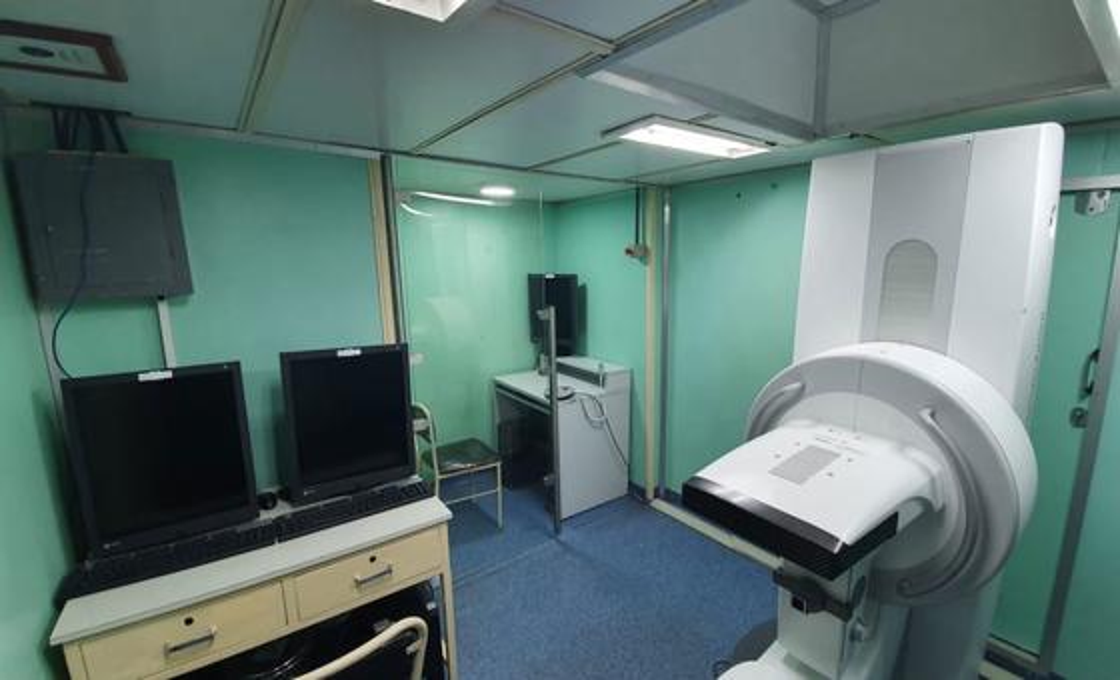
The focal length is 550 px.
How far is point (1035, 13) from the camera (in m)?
1.099
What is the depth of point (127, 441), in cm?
127.1
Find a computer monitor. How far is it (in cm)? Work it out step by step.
Location: (159, 455)
Edge pixels: (77, 491), (245, 419)
Span in pixels = sqrt((245 - 77)^2 + (491 - 419)^2) = 183 px
Actual span: about 43.4 cm
Distance from the camera = focal length * actual span / span in pixels = 550 * 43.4 / 183 = 130.4 cm
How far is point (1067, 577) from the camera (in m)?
1.517
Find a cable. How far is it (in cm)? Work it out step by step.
Location: (81, 265)
Edge pixels: (63, 375), (95, 153)
Span in pixels = sqrt((95 - 63)^2 + (375 - 153)^2) = 224 px
Actual span: about 51.5 cm
Distance from the camera = focal length * actual span / span in pixels = 550 * 51.5 / 224 = 126.5 cm
